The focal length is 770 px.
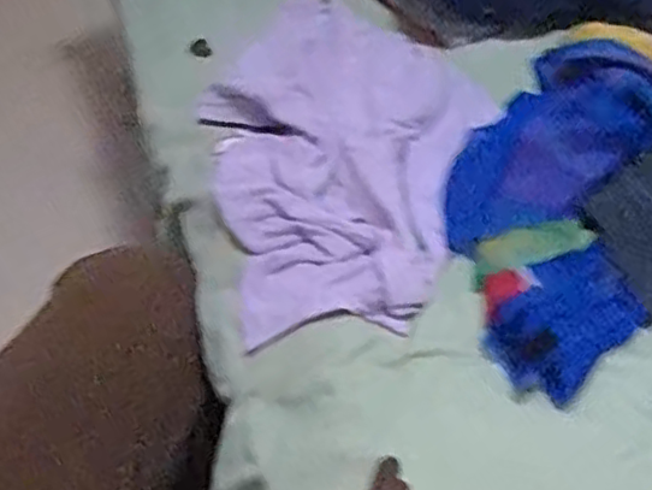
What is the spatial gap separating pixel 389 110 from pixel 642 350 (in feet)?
0.786

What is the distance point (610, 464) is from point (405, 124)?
0.271 metres

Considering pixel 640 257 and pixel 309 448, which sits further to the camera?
pixel 640 257

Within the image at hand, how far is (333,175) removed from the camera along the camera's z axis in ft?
1.776

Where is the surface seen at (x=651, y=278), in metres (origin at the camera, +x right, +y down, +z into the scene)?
(0.198, 0.020, 0.470)

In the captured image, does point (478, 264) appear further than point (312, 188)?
No

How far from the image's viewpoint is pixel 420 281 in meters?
0.469

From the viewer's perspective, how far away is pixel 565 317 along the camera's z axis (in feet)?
1.460

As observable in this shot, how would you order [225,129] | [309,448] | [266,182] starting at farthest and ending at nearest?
[225,129] → [266,182] → [309,448]

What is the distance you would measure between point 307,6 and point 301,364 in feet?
1.123

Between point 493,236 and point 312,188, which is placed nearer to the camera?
point 493,236

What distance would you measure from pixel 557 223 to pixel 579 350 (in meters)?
0.089

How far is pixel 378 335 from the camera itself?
0.451m

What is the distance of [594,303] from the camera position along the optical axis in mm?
455

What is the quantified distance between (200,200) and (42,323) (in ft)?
0.452

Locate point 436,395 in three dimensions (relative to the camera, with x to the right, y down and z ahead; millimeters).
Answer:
(61, 84, 431)

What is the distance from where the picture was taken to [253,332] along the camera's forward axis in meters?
0.480

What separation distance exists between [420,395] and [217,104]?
0.292m

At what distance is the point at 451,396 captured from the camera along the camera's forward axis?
42.9 centimetres

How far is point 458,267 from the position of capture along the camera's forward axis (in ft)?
1.590

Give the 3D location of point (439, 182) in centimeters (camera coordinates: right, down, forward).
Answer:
(7.8, -4.3, 53.1)

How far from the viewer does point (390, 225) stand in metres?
0.498

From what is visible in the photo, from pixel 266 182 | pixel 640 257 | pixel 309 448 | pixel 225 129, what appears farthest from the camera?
pixel 225 129
